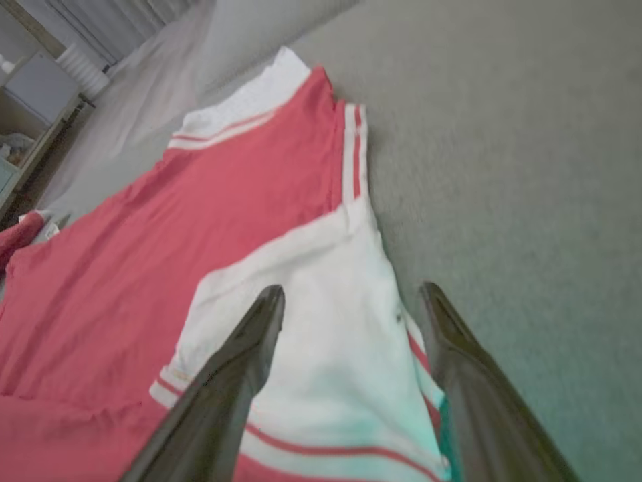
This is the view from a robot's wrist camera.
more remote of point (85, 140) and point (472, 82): Point (85, 140)
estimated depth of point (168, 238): 25.9cm
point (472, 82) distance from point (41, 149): 292.3cm
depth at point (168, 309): 22.1cm
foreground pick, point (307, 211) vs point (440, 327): Point (440, 327)
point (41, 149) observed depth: 231.8cm
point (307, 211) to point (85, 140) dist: 277.9cm
